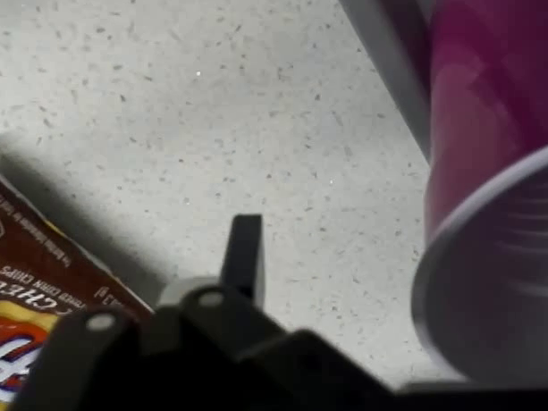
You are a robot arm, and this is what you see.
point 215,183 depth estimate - 11.2 inches
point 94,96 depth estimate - 10.1 inches
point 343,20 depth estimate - 8.9 inches
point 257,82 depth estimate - 9.7 inches
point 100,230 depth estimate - 12.1 inches
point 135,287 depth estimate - 13.1 inches
